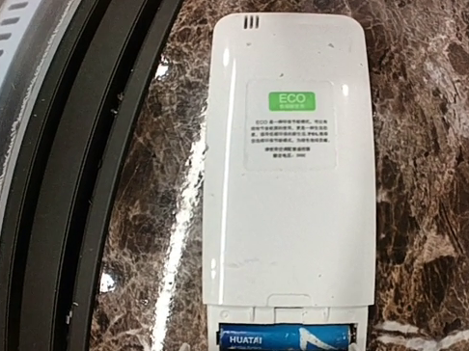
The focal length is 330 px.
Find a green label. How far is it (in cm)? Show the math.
Location: (280, 99)
Endpoints: (269, 101), (315, 101)
Size in pixels = 315 - 269 = 46 px
Actual size ≈ 1.5 cm
Distance = focal length × actual size / size in pixels = 330 × 1.5 / 46 = 10.8 cm
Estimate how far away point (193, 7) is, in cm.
12.5
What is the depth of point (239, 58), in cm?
10.3
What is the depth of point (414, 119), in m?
0.12
